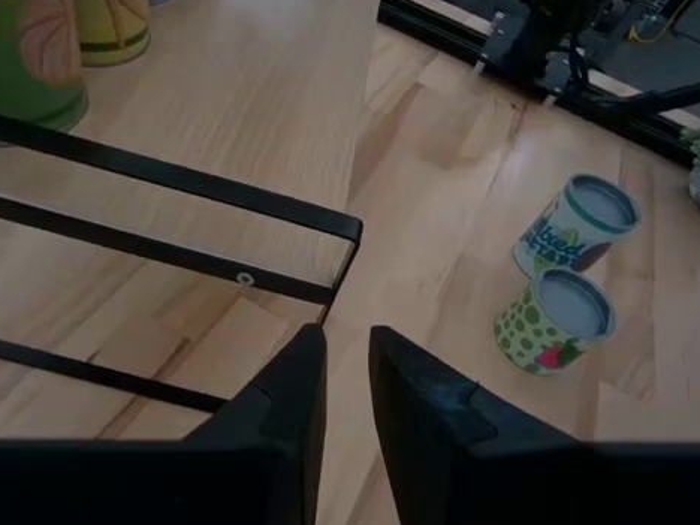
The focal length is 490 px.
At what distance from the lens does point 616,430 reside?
1.246 ft

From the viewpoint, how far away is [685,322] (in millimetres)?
485

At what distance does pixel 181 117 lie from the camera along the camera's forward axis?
23.3 centimetres

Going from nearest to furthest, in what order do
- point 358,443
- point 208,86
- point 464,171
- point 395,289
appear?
point 208,86 < point 358,443 < point 395,289 < point 464,171

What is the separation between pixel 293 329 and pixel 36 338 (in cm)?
17.0

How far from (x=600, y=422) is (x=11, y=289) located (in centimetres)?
43.7

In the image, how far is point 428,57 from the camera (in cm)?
69.9

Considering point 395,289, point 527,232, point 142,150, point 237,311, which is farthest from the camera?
point 527,232

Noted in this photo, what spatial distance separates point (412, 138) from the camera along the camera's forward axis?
55.6cm

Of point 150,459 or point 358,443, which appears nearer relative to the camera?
point 150,459

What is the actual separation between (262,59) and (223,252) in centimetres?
15.3

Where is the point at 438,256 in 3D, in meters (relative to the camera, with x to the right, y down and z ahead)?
(0.079, -0.005, 0.444)

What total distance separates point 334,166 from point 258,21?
0.142 metres

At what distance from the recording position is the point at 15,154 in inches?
7.44

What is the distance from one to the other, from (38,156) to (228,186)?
0.309ft

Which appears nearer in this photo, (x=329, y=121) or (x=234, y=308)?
(x=329, y=121)

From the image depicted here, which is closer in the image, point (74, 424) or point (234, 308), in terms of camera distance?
point (74, 424)

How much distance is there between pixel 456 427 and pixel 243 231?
15.1cm

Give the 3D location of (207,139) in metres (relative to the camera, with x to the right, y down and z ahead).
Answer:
(-0.069, -0.059, 0.229)

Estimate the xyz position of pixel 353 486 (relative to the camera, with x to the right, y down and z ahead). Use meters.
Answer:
(0.002, 0.137, 0.295)

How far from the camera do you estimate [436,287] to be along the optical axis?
1.373ft

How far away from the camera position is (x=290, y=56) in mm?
299

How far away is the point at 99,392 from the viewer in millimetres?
283
